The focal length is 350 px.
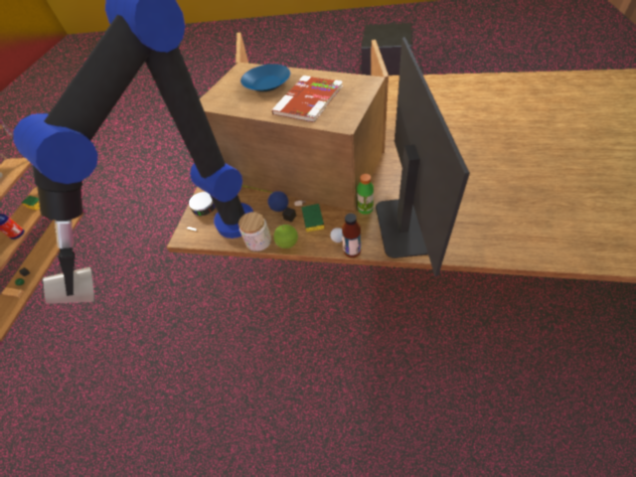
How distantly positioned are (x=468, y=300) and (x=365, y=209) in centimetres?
76.7

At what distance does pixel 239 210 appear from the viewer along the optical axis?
3.496ft

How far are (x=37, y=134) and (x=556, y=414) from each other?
1660mm

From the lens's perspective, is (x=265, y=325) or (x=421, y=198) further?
(x=265, y=325)

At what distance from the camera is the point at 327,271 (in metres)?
1.696

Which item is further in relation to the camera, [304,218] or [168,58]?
[304,218]

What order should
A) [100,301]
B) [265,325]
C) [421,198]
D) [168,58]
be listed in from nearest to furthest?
[168,58]
[421,198]
[265,325]
[100,301]

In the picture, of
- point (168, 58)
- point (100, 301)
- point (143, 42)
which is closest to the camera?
point (143, 42)

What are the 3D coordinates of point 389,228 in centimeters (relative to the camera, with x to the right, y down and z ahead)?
(21.2, -3.1, 104.4)

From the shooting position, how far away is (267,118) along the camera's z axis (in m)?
0.973

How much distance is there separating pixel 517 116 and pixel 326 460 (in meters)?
1.427

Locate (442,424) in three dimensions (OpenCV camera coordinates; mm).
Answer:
(444, 663, 1248)

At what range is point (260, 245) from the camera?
3.393 ft

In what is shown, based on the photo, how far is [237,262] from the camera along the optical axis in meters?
1.787

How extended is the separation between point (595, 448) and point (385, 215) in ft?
3.442

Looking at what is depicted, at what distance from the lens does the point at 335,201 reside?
3.647ft

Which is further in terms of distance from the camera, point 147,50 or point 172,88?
point 172,88

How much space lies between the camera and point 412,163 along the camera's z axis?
826mm

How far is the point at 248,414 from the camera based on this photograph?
1.337 m

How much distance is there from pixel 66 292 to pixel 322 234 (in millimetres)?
651

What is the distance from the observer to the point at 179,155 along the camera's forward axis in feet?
7.878

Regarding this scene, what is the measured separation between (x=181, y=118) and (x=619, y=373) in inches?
66.37

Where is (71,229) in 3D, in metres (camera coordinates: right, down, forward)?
(-0.494, -0.019, 0.701)
